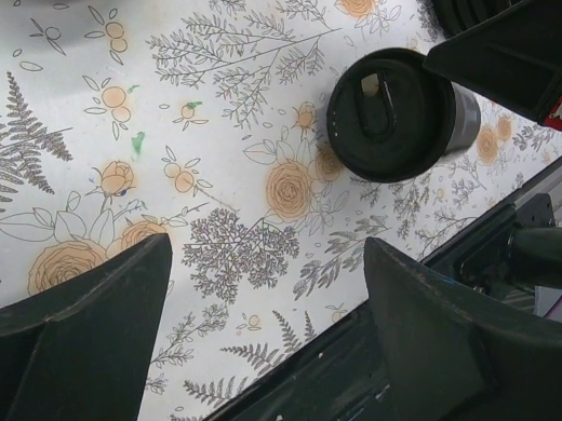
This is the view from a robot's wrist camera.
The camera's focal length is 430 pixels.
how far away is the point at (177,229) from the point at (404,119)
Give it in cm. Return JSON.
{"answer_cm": 16.2}
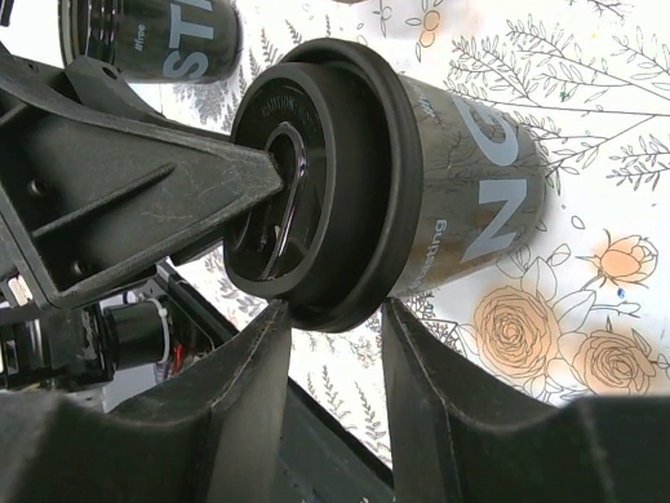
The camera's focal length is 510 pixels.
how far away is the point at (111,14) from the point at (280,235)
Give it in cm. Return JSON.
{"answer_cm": 23.8}
